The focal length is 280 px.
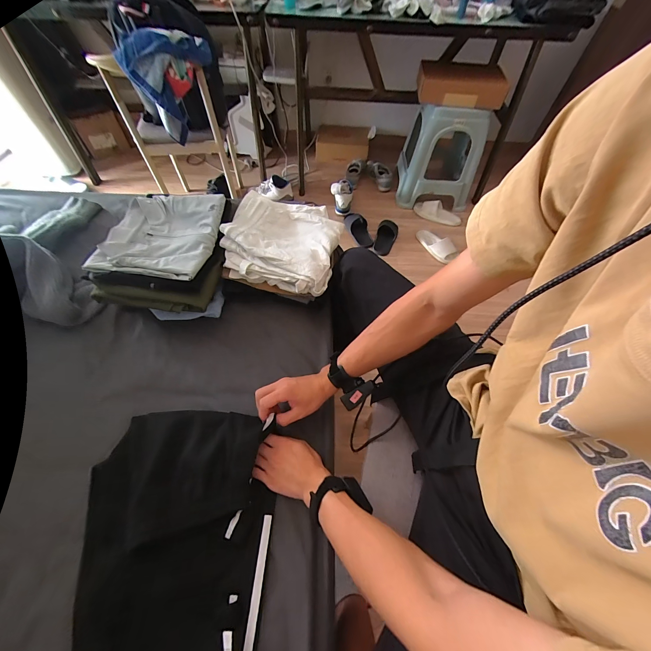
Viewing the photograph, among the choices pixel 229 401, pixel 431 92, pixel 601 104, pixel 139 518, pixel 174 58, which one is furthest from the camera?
pixel 431 92

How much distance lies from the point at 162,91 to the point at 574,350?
1.412m

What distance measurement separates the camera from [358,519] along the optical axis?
37.4 cm

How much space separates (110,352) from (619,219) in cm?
82.6

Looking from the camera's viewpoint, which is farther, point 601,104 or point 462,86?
point 462,86

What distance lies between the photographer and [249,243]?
2.187 feet

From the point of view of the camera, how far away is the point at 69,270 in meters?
0.758

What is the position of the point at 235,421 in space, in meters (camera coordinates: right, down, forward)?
(-0.166, 0.177, 0.523)

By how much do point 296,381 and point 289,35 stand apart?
4.984 ft

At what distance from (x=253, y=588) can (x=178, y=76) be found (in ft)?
4.730

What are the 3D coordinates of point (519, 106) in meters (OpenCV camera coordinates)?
(0.931, -1.049, 1.361)

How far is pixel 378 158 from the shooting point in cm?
183.2

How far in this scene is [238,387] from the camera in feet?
2.007

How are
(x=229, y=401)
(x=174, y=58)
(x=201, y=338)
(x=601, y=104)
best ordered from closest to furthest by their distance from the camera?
(x=601, y=104)
(x=229, y=401)
(x=201, y=338)
(x=174, y=58)

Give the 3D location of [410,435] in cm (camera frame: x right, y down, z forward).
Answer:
(16.8, 22.0, 56.6)

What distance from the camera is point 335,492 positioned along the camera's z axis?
0.428 metres

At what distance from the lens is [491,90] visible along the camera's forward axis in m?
1.208

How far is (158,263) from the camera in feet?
1.945

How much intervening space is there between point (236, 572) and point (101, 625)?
0.182 metres

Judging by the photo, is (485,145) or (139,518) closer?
(139,518)

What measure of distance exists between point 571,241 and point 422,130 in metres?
1.465

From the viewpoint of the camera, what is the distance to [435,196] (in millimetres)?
1530

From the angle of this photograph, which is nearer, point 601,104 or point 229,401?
point 601,104
